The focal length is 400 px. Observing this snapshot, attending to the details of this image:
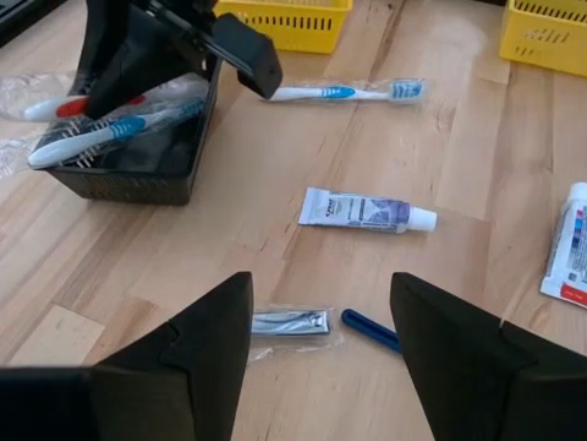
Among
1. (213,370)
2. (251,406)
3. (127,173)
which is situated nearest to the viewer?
(213,370)

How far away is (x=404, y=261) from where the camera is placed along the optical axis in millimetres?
292

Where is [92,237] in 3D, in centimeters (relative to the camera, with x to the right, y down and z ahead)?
(-15.1, 1.2, 29.4)

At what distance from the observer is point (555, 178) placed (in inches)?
13.54

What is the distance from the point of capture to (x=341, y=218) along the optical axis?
29.9cm

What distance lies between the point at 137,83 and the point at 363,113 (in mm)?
212

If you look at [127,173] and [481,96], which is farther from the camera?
[481,96]

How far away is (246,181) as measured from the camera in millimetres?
329

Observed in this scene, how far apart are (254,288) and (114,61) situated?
0.171m

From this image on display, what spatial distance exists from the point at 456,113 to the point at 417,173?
95mm

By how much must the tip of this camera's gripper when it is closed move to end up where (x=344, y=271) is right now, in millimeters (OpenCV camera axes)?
(28, 16, 176)

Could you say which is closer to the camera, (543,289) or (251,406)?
(251,406)

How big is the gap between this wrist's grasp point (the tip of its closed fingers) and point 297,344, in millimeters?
157

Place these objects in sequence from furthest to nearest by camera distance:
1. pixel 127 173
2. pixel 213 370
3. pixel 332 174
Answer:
pixel 332 174 > pixel 127 173 > pixel 213 370

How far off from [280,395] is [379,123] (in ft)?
0.840

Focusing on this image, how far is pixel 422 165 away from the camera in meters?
0.346

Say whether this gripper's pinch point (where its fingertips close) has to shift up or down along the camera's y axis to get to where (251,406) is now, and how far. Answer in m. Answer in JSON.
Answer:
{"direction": "down", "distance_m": 0.090}

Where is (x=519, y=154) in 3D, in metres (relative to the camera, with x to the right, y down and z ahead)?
(0.203, -0.059, 0.358)

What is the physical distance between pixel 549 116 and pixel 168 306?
391mm

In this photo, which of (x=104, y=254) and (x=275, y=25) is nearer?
(x=104, y=254)

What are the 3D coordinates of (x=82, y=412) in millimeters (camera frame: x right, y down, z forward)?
(-19, 17, 35)

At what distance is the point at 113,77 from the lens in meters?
0.241

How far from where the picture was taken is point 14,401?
0.034m

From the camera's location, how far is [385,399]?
23.7 centimetres

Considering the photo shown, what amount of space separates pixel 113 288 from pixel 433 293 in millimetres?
242

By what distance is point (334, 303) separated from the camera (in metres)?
0.272

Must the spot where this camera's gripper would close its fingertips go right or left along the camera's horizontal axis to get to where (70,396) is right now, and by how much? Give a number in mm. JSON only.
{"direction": "left", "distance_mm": 28}
